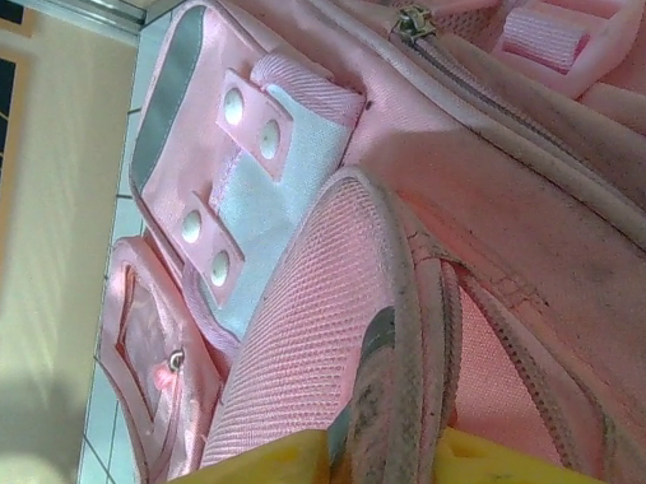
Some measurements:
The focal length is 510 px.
The hand is nearer to either the pink buckle seen at [574, 32] or the backpack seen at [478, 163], and that one is the backpack.
